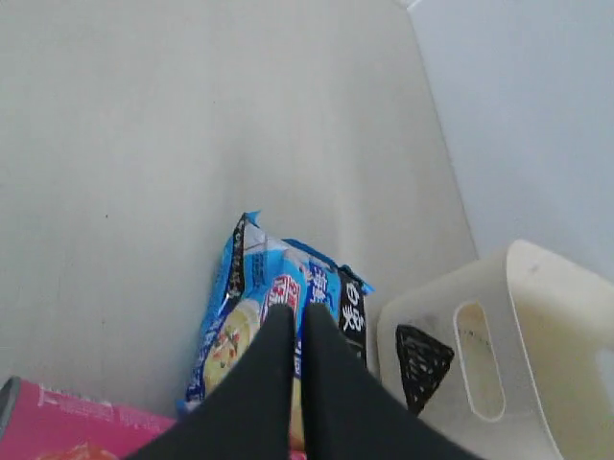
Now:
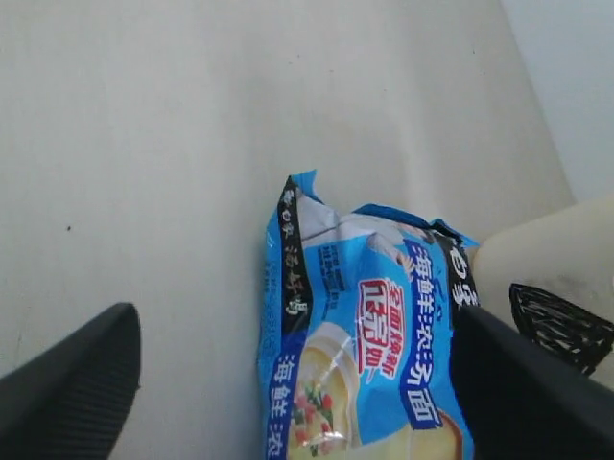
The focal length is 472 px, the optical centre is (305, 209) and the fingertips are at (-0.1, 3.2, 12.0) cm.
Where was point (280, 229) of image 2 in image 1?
[233, 245]
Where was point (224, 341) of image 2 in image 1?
[183, 307]
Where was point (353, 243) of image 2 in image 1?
[273, 254]
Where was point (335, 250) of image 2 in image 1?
[262, 257]
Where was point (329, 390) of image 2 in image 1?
[239, 332]
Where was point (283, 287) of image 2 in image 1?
[228, 281]
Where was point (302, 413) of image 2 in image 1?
[220, 342]
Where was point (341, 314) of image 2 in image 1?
[259, 296]
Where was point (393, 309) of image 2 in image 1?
[290, 295]
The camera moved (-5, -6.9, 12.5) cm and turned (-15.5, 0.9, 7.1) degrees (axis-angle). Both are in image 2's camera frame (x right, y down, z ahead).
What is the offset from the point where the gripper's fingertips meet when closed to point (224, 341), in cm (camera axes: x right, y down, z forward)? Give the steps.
Same point in image 1: (183, 307)
Lens distortion: small
Corrected for the turn = (183, 307) rotated by (15.5, -0.9, -7.1) degrees = (183, 193)
Disparity in y = 193 − 341 = -148 px
Pixels from centre = 193 − 209 = -16 px
Depth = (focal length × move down − pixels from centre × move ahead) ÷ disparity = (472 × (-6.9) − (-16) × 12.5) ÷ (-148) = (-3256.8 − (-200)) ÷ (-148) = -3056.8 ÷ (-148) = 20.7 cm
Right of the camera = (x − centre x) × depth ÷ focal length = (224 − 305) × 20.7 ÷ 472 = -3.6 cm
Down from the camera = (y − centre y) × depth ÷ focal length = (341 − 209) × 20.7 ÷ 472 = 5.8 cm
From the fingertips = (right, down, depth) − fingertips = (-3.6, 5.8, 20.7) − (-0.1, 3.2, 12.0) = (-3.5, 2.6, 8.7) cm
Between the fingers? no
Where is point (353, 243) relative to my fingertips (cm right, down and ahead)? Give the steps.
Same point in image 1: (273, 254)
Lens distortion: small
Corrected for the turn = (273, 254) rotated by (15.5, -0.9, -7.1) degrees = (263, 130)
Disparity in y = 130 − 243 = -113 px
Pixels from centre = 130 − 209 = -79 px
Depth = (focal length × move down − pixels from centre × move ahead) ÷ disparity = (472 × (-6.9) − (-79) × 12.5) ÷ (-113) = (-3256.8 − (-987.5)) ÷ (-113) = -2269.3 ÷ (-113) = 20.1 cm
Right of the camera = (x − centre x) × depth ÷ focal length = (353 − 305) × 20.1 ÷ 472 = 2.0 cm
Down from the camera = (y − centre y) × depth ÷ focal length = (243 − 209) × 20.1 ÷ 472 = 1.4 cm
From the fingertips = (right, down, depth) − fingertips = (2.0, 1.4, 20.1) − (-0.1, 3.2, 12.0) = (2.1, -1.8, 8.1) cm
Between the fingers? no
